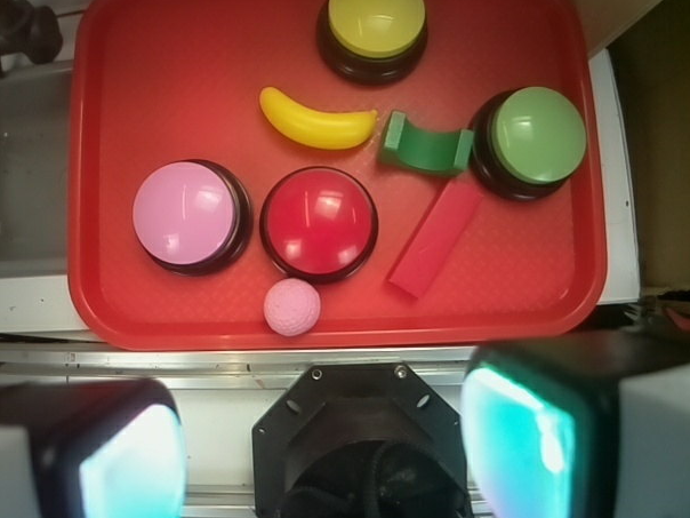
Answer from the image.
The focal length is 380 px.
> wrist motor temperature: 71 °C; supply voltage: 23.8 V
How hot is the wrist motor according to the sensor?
71 °C
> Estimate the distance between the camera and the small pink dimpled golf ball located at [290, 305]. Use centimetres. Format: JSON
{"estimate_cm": 25.2}
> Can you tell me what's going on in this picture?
A red tray holds four domed buttons in yellow, green, pink and red, along with a yellow toy banana, a green block, a red block and a pink dimpled ball. Two dark gripper parts with glowing pale blue-green faces show at the bottom, with a black plate between them.
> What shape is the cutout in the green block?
A curved arch, like a half circle
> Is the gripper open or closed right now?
Open, jaws wide apart
